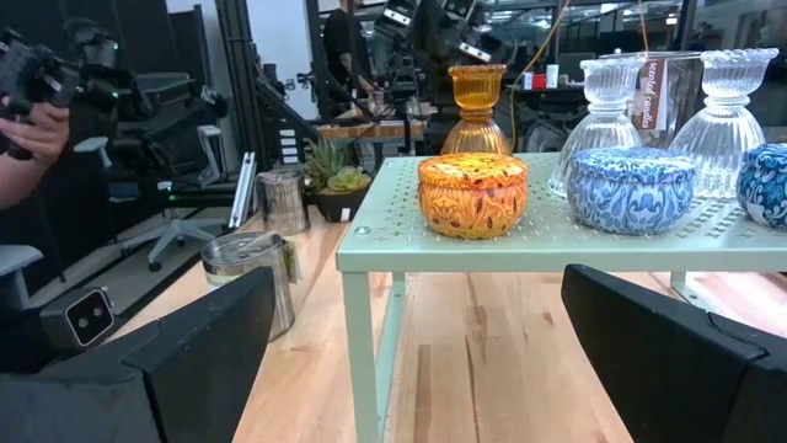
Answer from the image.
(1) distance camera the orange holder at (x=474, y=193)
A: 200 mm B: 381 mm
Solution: A
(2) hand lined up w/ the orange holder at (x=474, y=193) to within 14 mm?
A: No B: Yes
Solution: A
